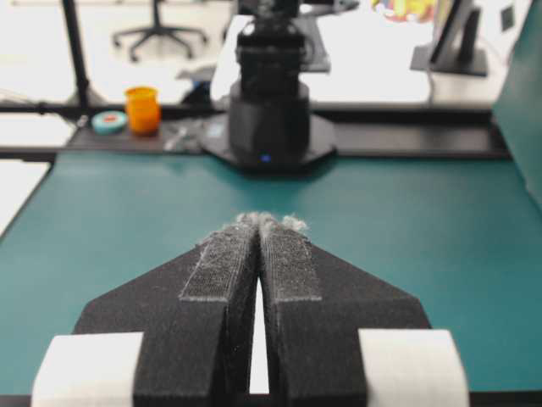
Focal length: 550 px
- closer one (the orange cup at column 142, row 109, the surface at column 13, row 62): the orange cup at column 142, row 109
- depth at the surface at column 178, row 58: 1.26 metres
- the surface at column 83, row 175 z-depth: 0.81 metres
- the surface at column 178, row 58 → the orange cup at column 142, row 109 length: 0.38 metres
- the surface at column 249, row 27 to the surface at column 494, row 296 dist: 0.46 metres
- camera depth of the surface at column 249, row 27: 0.74 metres
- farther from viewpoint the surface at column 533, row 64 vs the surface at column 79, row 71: the surface at column 79, row 71
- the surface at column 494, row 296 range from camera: 0.58 metres
